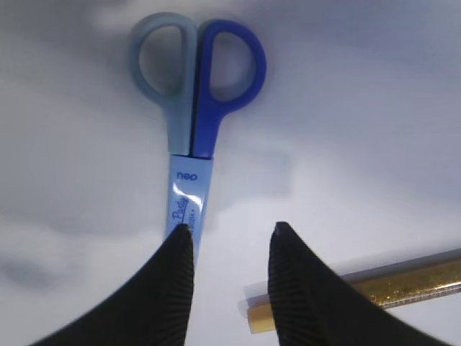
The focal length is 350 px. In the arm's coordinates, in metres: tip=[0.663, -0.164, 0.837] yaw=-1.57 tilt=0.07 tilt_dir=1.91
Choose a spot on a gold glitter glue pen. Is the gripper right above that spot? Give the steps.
Gold glitter glue pen: at (388, 285)
Spot straight below the gripper: (232, 178)
Error right in the picture ≈ 0.073 m
Error up in the picture ≈ -0.048 m
Picture right, in the arm's axes = (cos(yaw), sin(yaw)) = (cos(-1.57), sin(-1.57)) = (0.001, -1.000)
Picture up, in the arm's axes = (-sin(yaw), cos(yaw)) = (1.000, 0.001)
Move = error right × picture right + error up × picture up = 0.073 × (0.001, -1.000) + (-0.048) × (1.000, 0.001) = (-0.048, -0.073) m
Goal = tip + move = (0.663, -0.164) + (-0.048, -0.073) = (0.615, -0.237) m
Length of the move = √((-0.048)² + (-0.073)²) = 0.087 m
Lined up (within 0.02 m)? 0.087 ≥ 0.02, so no
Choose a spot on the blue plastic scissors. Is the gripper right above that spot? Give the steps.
Blue plastic scissors: at (193, 108)
Spot straight below the gripper: (232, 178)
Error right in the picture ≈ -0.016 m
Error up in the picture ≈ 0.031 m
Picture right, in the arm's axes = (cos(yaw), sin(yaw)) = (cos(-1.57), sin(-1.57)) = (0.001, -1.000)
Picture up, in the arm's axes = (-sin(yaw), cos(yaw)) = (1.000, 0.001)
Move = error right × picture right + error up × picture up = -0.016 × (0.001, -1.000) + 0.031 × (1.000, 0.001) = (0.031, 0.016) m
Goal = tip + move = (0.663, -0.164) + (0.031, 0.016) = (0.694, -0.148) m
Length of the move = √(0.031² + 0.016²) = 0.035 m
Lined up (within 0.02 m)? 0.035 ≥ 0.02, so no
